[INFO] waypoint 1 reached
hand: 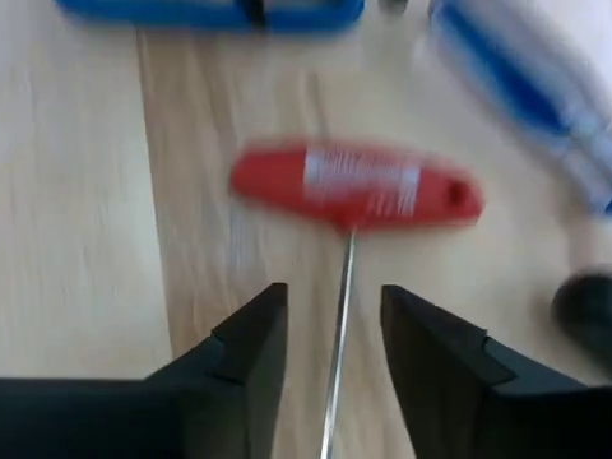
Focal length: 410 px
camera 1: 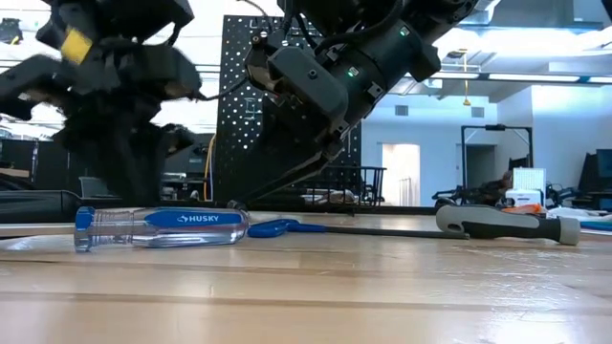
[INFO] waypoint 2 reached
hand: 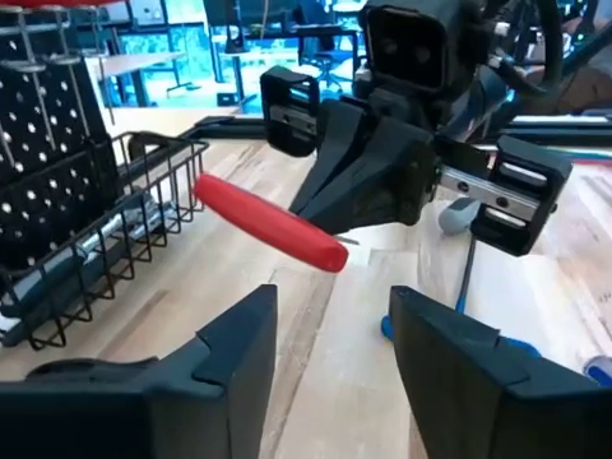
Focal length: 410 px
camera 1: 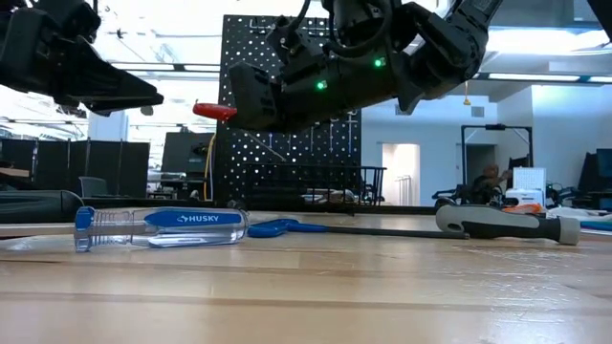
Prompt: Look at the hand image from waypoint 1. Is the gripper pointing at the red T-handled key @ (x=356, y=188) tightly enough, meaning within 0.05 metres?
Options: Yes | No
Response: Yes

